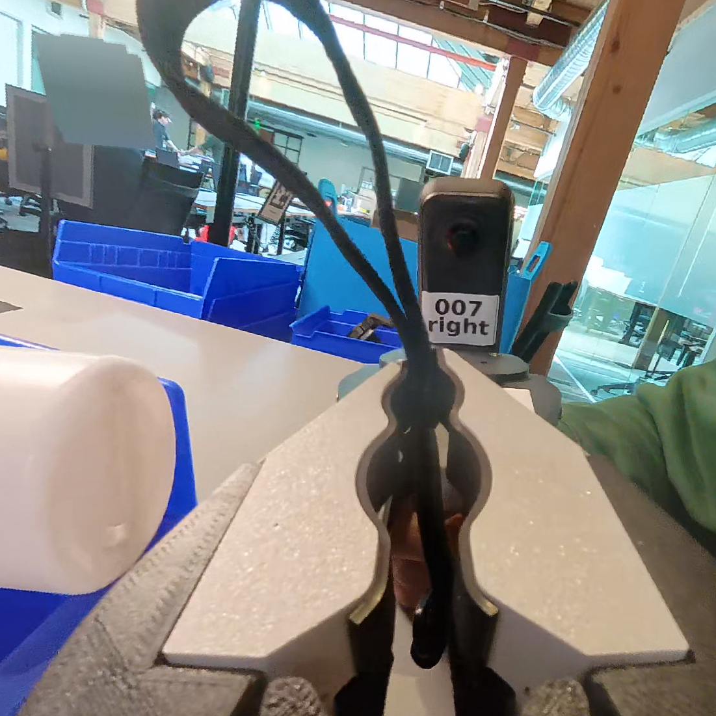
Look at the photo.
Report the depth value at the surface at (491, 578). approximately 68mm
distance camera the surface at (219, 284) approximately 694mm
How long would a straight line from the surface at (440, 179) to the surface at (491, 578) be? approximately 215mm
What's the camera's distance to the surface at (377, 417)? approximately 107mm
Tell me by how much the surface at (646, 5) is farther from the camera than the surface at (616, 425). approximately 1099mm
